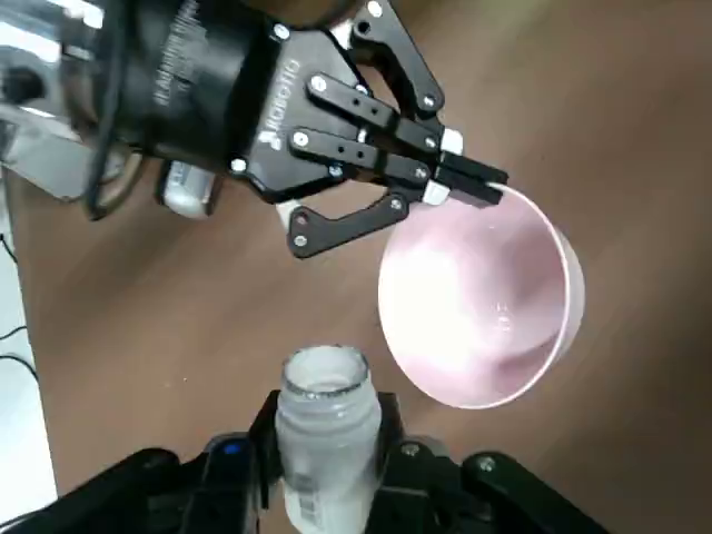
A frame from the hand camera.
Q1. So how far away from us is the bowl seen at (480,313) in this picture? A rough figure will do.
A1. 287mm

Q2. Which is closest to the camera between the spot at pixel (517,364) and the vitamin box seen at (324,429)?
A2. the vitamin box seen at (324,429)

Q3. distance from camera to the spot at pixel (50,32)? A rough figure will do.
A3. 168mm

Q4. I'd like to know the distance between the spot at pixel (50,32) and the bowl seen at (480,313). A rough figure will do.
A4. 263mm

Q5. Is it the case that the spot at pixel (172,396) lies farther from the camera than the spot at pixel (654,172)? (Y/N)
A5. Y

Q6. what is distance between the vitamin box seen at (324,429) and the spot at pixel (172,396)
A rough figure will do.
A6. 430mm

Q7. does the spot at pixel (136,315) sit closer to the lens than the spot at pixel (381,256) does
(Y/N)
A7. N

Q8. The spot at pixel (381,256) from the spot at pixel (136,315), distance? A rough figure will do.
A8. 351mm

